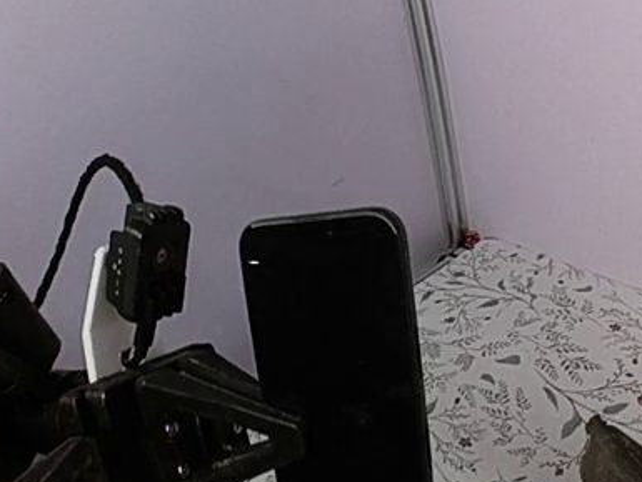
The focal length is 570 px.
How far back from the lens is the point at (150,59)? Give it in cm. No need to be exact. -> About 61 cm from the camera.
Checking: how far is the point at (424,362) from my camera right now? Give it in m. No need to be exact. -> Estimated at 0.69 m.
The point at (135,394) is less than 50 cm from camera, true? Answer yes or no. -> Yes
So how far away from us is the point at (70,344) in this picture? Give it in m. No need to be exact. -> Depth: 0.65 m.
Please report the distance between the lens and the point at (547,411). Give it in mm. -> Estimated at 570 mm.
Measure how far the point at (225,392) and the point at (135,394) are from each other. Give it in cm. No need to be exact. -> Close to 4 cm.
